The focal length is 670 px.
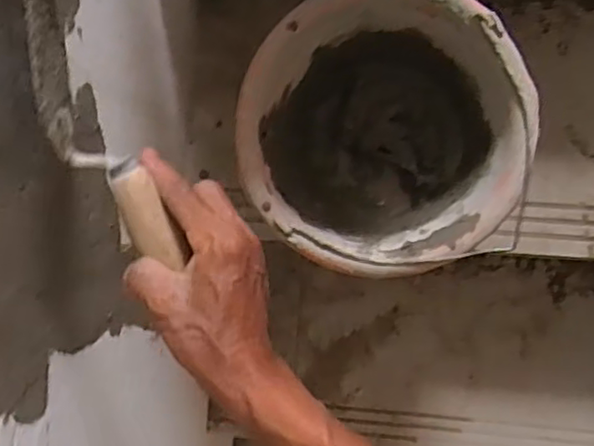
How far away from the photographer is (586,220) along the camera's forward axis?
2.304 ft

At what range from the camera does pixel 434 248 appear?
58.0 cm

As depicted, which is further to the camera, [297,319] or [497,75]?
[297,319]

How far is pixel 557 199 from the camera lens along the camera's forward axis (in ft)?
2.314

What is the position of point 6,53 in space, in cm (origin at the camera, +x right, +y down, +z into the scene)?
(-17.2, -10.0, 39.2)

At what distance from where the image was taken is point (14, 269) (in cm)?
41.7

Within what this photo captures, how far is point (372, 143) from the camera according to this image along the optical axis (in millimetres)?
715

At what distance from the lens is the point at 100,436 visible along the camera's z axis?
1.874ft

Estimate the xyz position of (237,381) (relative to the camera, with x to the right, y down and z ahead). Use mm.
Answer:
(-34, 91, 382)

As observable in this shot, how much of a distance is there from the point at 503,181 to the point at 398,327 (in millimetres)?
374

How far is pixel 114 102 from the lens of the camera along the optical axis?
568 mm

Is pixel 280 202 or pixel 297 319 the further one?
pixel 297 319

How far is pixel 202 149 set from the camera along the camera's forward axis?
0.768 m

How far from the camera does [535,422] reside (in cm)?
87.6

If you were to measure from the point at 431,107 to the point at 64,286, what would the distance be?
402mm

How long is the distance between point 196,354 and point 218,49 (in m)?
0.466

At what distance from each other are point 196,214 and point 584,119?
0.484 metres

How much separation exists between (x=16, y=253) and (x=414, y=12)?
397 millimetres

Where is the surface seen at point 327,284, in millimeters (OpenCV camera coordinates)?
(40, 84, 913)

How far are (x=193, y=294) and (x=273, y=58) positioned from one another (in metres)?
0.274
